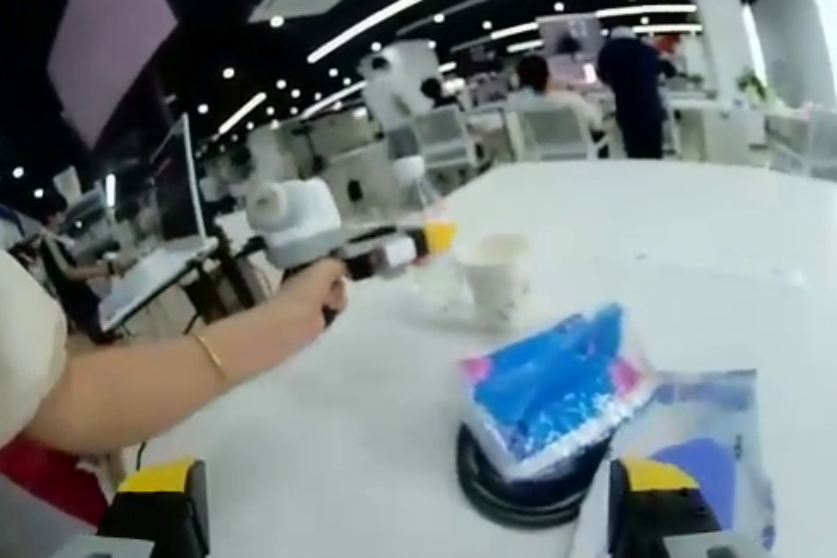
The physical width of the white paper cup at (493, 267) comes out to 5.6 cm.
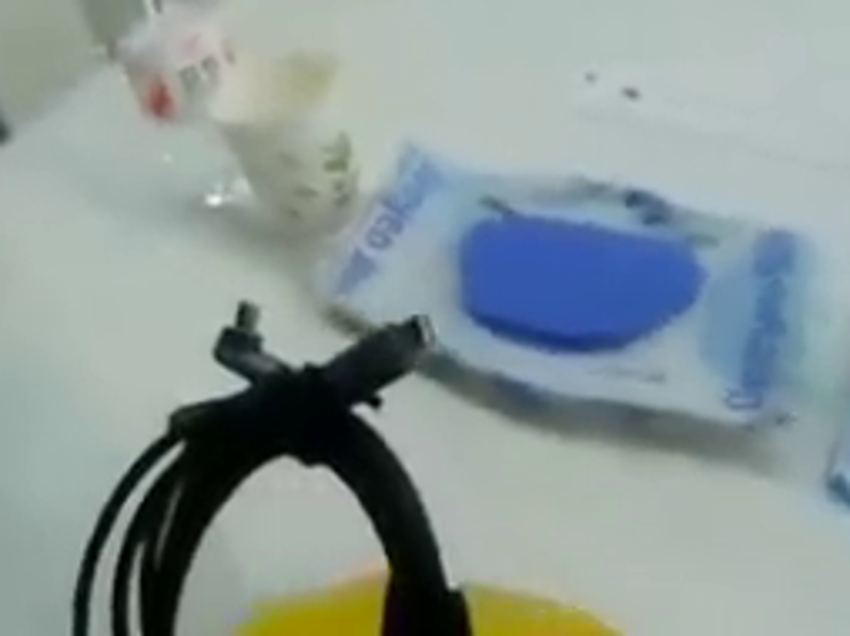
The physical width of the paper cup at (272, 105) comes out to 5.6 cm.
